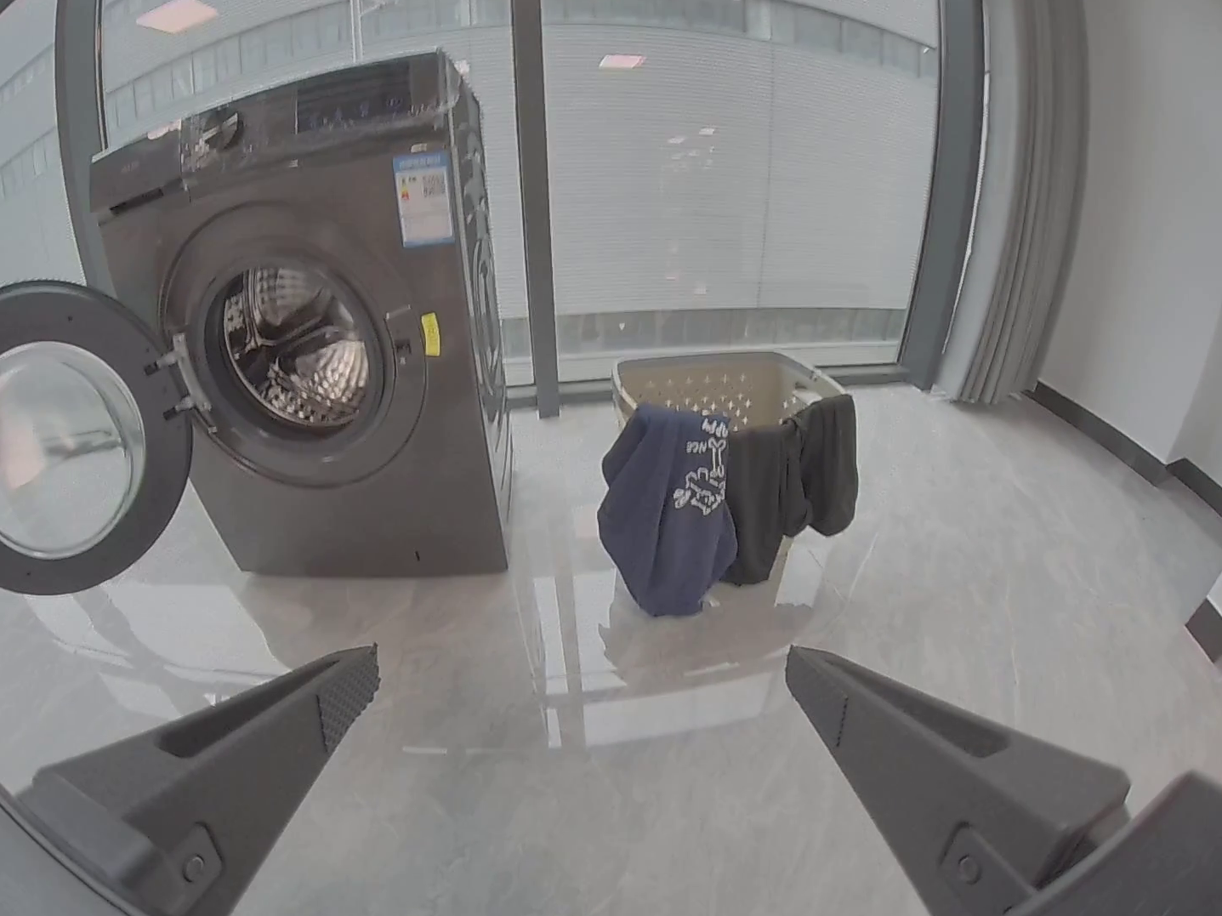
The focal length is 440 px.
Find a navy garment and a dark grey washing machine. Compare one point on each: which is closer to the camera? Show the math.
Navy garment: at (663, 514), depth ≈ 62.5 cm
Dark grey washing machine: at (300, 237), depth ≈ 49.9 cm
Compare the depths: 49.9 < 62.5
Closer: dark grey washing machine
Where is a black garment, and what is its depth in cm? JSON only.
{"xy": [793, 473], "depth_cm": 65.2}
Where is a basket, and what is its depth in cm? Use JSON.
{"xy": [753, 387], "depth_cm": 88.6}
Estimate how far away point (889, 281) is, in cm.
143.0
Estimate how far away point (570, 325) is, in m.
1.413
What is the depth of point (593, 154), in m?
1.158
